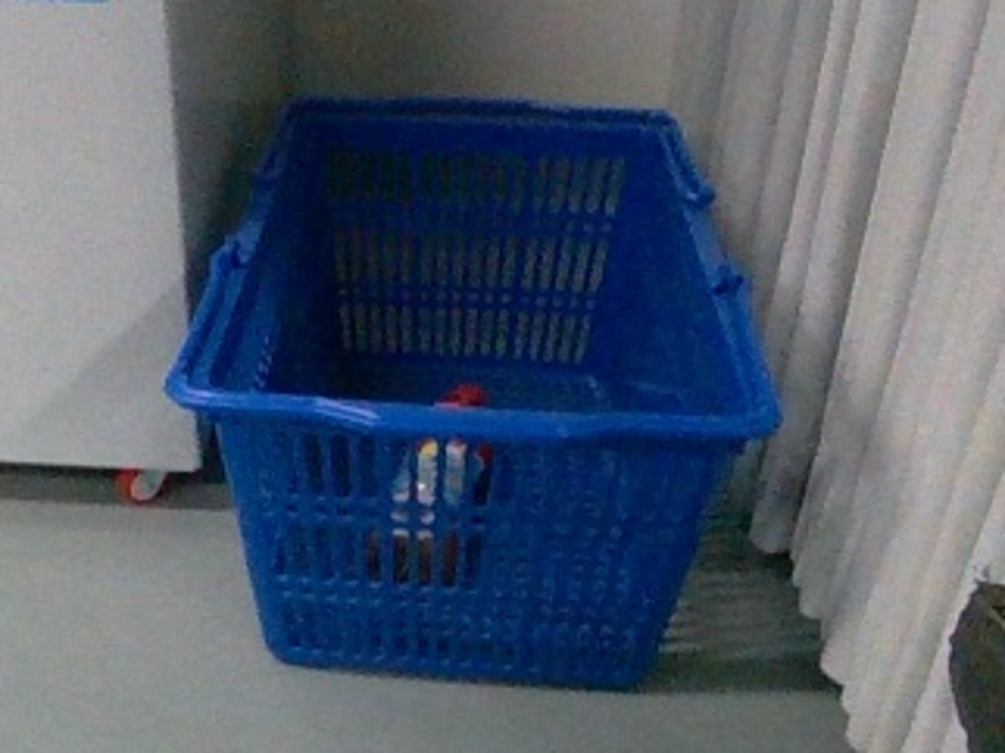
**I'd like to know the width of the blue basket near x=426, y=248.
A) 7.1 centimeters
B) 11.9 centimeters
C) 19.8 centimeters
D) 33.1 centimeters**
D

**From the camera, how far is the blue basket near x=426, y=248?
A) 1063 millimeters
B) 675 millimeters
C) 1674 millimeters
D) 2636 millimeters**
A

